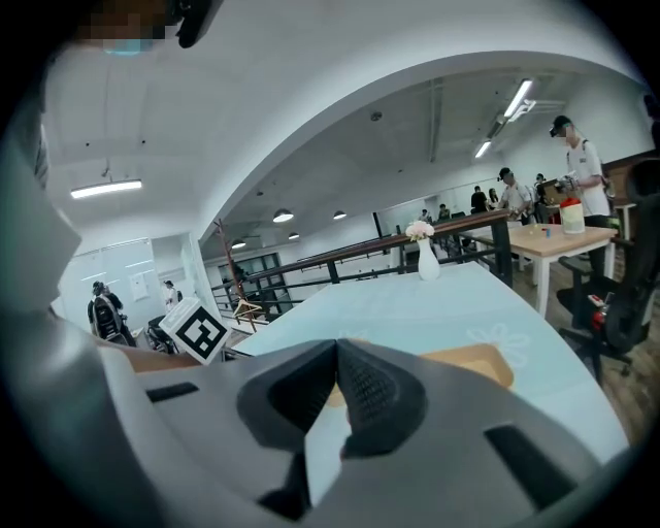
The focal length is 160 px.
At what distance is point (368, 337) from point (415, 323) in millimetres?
141

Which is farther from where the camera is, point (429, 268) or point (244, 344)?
point (429, 268)

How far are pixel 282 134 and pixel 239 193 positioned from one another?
106.0 centimetres

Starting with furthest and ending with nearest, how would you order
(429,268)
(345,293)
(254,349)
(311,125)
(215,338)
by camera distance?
(311,125)
(345,293)
(429,268)
(254,349)
(215,338)

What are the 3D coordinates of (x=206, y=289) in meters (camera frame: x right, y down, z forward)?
(-2.849, 0.609, 2.830)

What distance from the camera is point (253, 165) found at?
1467 millimetres

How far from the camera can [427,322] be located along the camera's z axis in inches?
15.38

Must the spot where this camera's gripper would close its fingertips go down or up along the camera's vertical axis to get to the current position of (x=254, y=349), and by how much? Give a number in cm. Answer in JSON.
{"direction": "down", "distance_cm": 27.2}

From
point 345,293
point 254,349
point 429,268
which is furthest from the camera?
point 345,293

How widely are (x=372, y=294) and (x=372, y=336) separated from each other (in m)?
0.345

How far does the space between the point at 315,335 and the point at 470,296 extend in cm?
54.4

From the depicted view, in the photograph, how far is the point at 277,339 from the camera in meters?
0.532

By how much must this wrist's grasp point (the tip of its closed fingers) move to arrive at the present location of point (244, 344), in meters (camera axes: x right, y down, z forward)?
(-0.366, 0.287, 0.433)

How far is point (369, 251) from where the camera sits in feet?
3.645

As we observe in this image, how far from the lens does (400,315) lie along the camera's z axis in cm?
48.0

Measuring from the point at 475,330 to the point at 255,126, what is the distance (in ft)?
7.955

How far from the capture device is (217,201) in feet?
6.805

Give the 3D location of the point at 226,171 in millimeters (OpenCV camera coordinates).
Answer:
(-1599, -1307, 1808)

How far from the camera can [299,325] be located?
24.36 inches

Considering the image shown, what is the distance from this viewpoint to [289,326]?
630 millimetres

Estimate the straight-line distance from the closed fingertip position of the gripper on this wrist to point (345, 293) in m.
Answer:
0.793

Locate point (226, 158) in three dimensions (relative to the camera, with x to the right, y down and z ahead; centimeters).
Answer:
(-162.0, -152.2, 176.8)

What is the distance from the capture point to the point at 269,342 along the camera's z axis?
0.521m

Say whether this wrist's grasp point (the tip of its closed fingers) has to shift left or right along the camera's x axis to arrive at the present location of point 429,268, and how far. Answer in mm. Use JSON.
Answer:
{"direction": "right", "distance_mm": 444}

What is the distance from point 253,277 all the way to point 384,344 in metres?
1.915

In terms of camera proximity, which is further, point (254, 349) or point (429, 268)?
point (429, 268)
